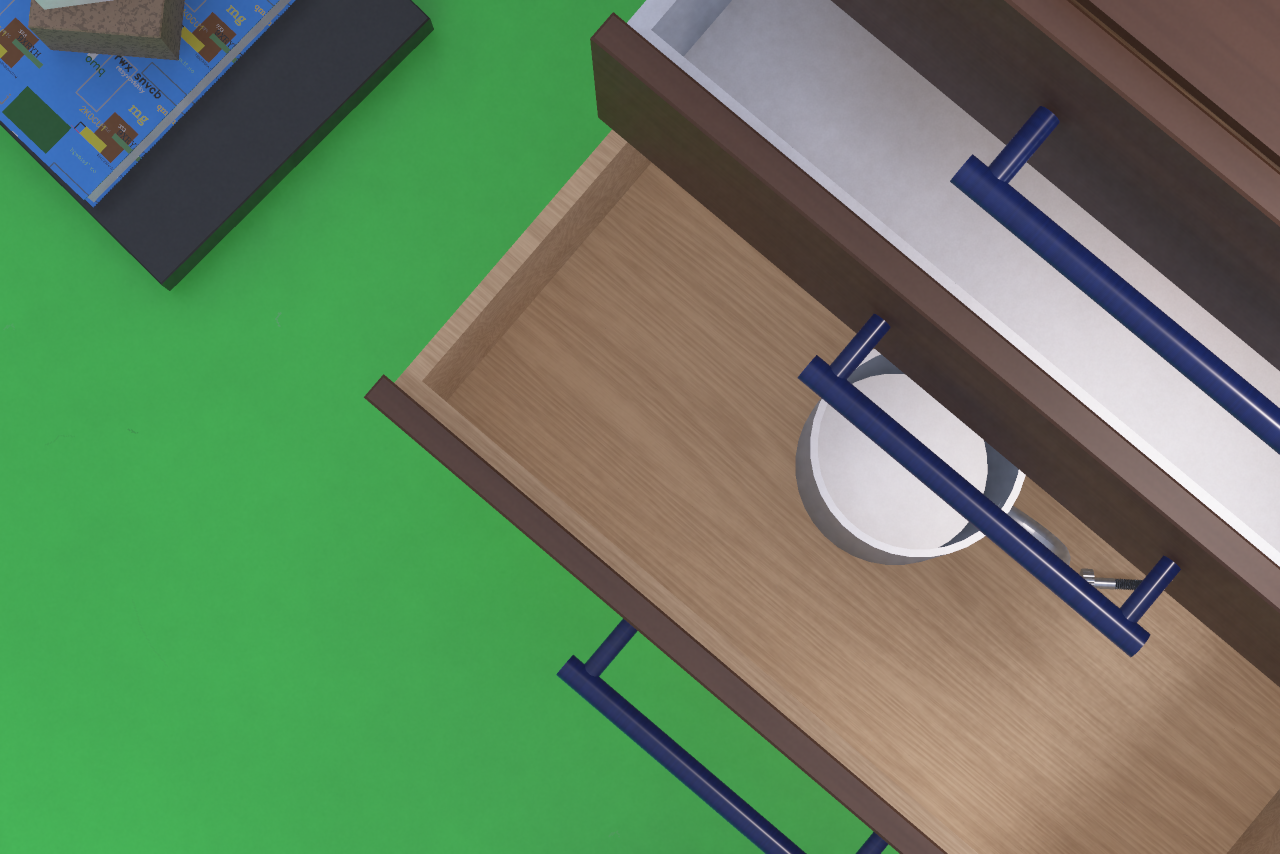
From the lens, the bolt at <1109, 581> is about 1066 millimeters away.
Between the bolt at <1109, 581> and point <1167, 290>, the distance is 169 millimeters.
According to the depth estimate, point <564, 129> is 1244 millimeters from the camera.
